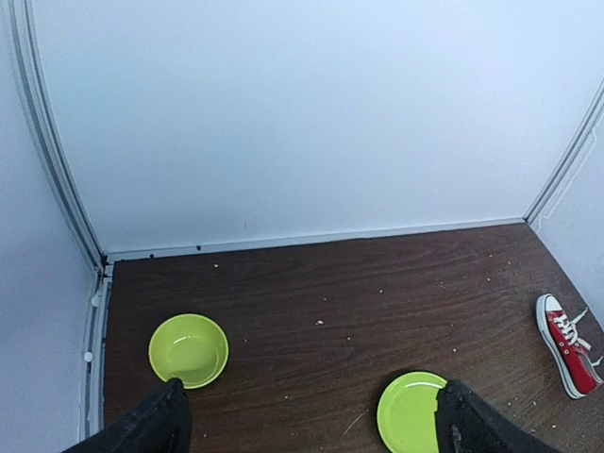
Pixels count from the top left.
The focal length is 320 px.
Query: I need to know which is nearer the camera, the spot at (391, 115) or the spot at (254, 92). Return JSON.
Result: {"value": "spot at (254, 92)"}
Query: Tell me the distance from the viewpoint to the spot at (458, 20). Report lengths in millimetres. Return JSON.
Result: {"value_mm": 393}
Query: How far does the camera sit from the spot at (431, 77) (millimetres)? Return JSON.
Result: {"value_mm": 465}
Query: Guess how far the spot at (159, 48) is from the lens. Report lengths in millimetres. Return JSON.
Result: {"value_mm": 334}
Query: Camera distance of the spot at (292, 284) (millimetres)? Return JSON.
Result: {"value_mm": 566}
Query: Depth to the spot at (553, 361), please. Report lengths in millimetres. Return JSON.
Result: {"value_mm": 503}
